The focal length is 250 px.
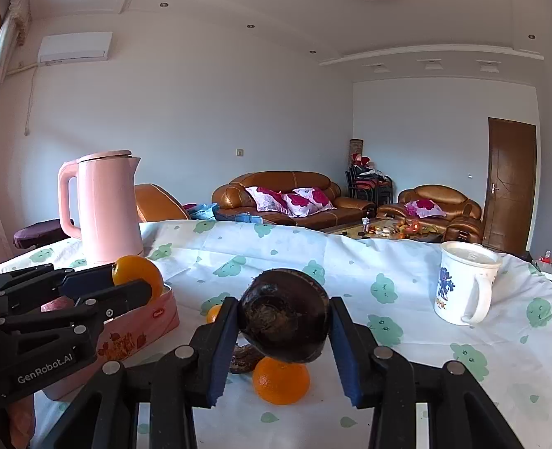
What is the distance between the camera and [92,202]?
0.394 metres

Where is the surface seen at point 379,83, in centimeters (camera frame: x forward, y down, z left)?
(390.6, -263.6, -188.5)

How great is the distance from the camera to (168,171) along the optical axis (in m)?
2.494

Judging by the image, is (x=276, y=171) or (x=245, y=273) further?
(x=276, y=171)

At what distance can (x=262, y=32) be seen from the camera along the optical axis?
2712 millimetres

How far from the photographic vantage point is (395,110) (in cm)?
377.8

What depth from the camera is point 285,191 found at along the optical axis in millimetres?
3131

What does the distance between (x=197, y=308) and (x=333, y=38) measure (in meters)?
3.825

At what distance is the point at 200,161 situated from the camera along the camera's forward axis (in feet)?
8.925

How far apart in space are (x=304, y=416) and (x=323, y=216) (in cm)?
272.1

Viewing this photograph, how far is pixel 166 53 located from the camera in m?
2.137

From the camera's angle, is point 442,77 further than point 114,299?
Yes

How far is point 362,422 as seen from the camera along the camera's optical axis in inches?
5.67

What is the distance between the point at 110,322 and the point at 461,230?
11.010ft

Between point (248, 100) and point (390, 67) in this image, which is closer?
point (248, 100)

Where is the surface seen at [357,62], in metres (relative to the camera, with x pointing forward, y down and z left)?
(3.374, -2.666, -1.300)

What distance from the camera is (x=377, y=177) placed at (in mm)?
3834

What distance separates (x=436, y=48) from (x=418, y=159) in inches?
75.32

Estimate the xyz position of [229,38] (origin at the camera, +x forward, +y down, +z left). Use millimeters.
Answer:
(2565, -2387, 609)

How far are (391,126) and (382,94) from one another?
25.82 inches

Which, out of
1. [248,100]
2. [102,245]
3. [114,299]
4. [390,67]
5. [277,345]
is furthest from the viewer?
[390,67]

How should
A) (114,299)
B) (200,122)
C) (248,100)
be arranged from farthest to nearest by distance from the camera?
(248,100), (200,122), (114,299)

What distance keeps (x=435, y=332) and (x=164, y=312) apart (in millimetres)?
329
